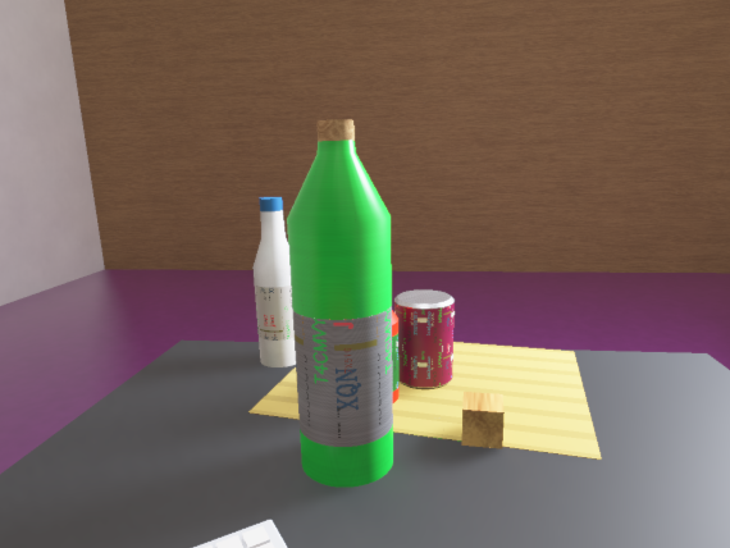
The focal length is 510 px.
- Please tell me the depth of the can at x=425, y=338 as seen from the camera.
- 61.2 cm
- Please tell me the depth of the cube at x=483, y=420 as seen from the camera.
- 49.8 cm
- Please tell me the depth of the spot at pixel x=378, y=446 as seen from the camera.
- 45.2 cm
- Please tell me the depth of the bottle at x=342, y=315 as seen from the camera.
- 41.3 cm
- Please tell me the depth of the spot at pixel x=290, y=345 as seen from the camera.
- 70.9 cm
- Please tell me the depth of the spot at pixel x=544, y=482 as seen from the camera.
- 45.0 cm
- How far from the can at x=425, y=338 is the bottle at x=342, y=315?
- 22.3 cm
